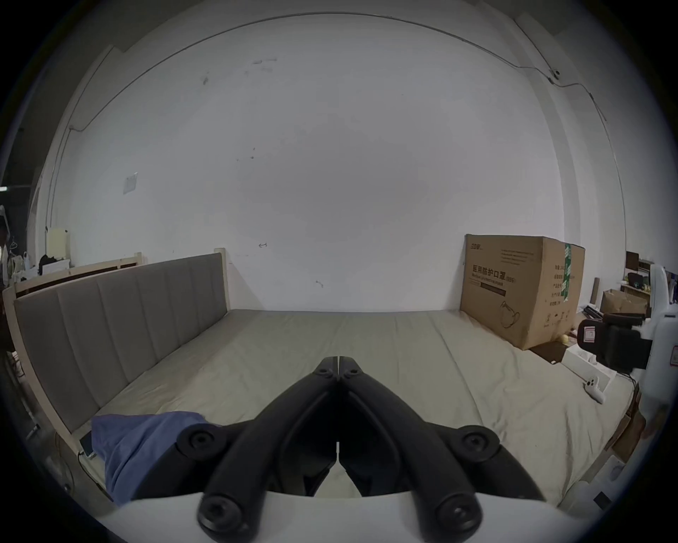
Range to the spot at (326, 117)? Tell me briefly.
Answer:
From the viewpoint of this photo, the spot at (326, 117) is 97.4 centimeters away.
Range to the spot at (419, 268)? Tell me briefly.
Answer:
From the viewpoint of this photo, the spot at (419, 268) is 113.9 centimeters away.
Range to the spot at (446, 287)? Tell me briefly.
Answer:
From the viewpoint of this photo, the spot at (446, 287) is 115.8 centimeters away.
Range to the spot at (209, 386)? Tell me briefly.
Answer:
From the viewpoint of this photo, the spot at (209, 386) is 45.1 centimeters away.
Range to the spot at (197, 408)? Tell me briefly.
Answer:
From the viewpoint of this photo, the spot at (197, 408) is 35.6 centimeters away.
Range to the spot at (459, 127)? Tell me briefly.
Answer:
From the viewpoint of this photo, the spot at (459, 127) is 94.9 centimeters away.
